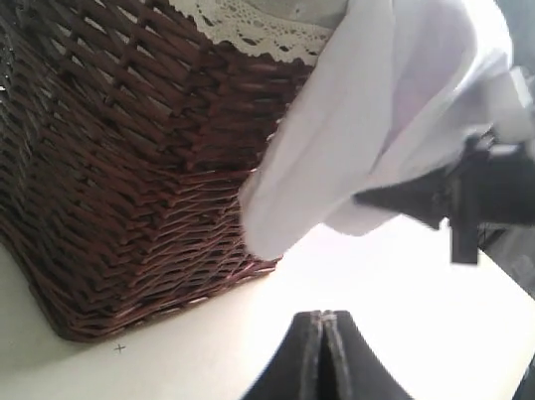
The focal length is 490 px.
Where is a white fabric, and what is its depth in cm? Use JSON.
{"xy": [390, 103], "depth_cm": 27.4}
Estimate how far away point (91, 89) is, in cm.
32.8
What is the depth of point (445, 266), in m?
0.85
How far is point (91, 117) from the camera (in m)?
0.33
